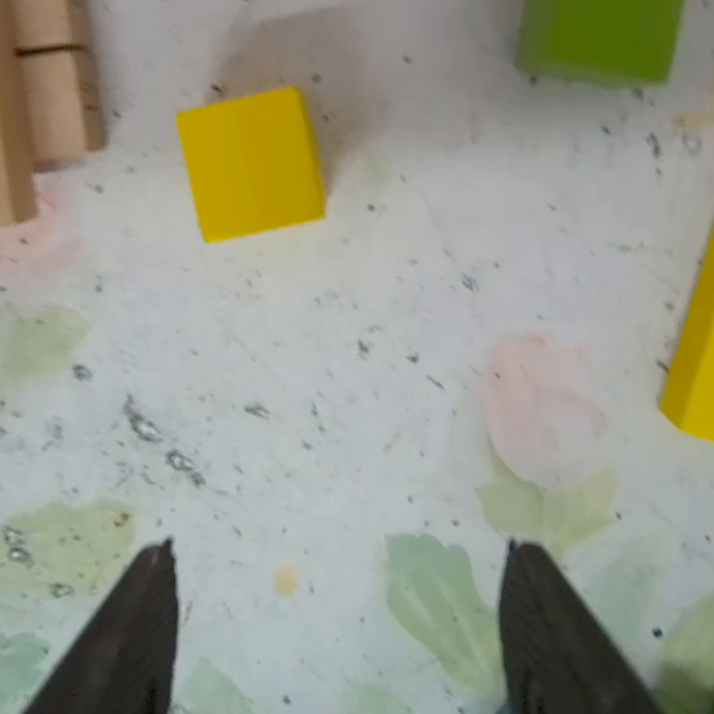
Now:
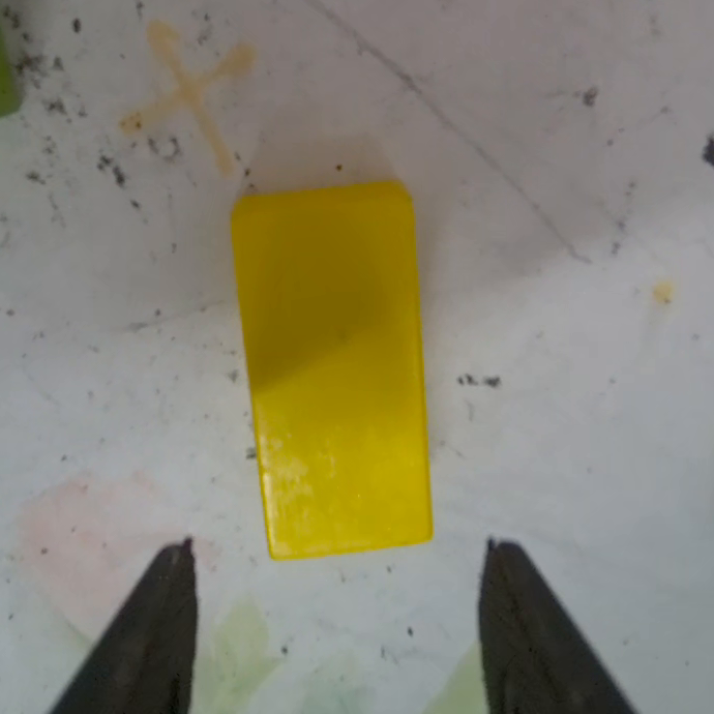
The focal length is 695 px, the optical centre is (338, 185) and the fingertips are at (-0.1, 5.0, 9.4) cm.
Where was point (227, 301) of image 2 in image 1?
[689, 255]
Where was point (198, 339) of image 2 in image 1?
[658, 272]
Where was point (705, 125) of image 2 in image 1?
out of view
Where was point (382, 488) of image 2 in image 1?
out of view
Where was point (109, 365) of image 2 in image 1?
[595, 266]
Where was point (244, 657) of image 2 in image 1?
[588, 509]
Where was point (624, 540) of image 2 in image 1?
out of view
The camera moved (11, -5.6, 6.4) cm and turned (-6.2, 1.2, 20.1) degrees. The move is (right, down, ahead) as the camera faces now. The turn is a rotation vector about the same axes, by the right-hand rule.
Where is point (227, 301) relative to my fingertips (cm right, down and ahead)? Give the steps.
Match in image 1: (689, 255)
Lens distortion: small
Without the rotation = (689, 255) rotated by (6.2, -1.2, -20.1) degrees = (662, 59)
Parallax in x = 662 - 227 = 435 px
Pixels from centre = 662 - 338 = 324 px
Depth = (focal length * move right - pixels from centre * move ahead) / parallax = (695 * 11 - 324 * 6.4) / 435 = (7645 - 2073.6) / 435 = 5571.4 / 435 = 12.8 cm
Right of the camera = (x - centre x) * depth / focal length = (227 - 338) * 12.8 / 695 = -2.0 cm
Down from the camera = (y - centre y) * depth / focal length = (301 - 185) * 12.8 / 695 = 2.1 cm
From the fingertips = (right, down, depth) - fingertips = (-2.0, 2.1, 12.8) - (-0.1, 5.0, 9.4) = (-1.9, -2.9, 3.4) cm
Between the fingers? no
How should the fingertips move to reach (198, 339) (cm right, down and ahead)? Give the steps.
Match in image 1: (658, 272)
Lens distortion: small
Without the rotation = (658, 272) rotated by (6.2, -1.2, -20.1) degrees = (638, 86)
Parallax in x = 638 - 198 = 440 px
Pixels from centre = 638 - 338 = 300 px
Depth = (focal length * move right - pixels from centre * move ahead) / parallax = (695 * 11 - 300 * 6.4) / 440 = (7645 - 1920) / 440 = 5725 / 440 = 13.0 cm
Right of the camera: about -2.6 cm
Down from the camera: about 2.7 cm
From the fingertips = (right, down, depth) - fingertips = (-2.6, 2.7, 13.0) - (-0.1, 5.0, 9.4) = (-2.5, -2.3, 3.6) cm
Between the fingers? no
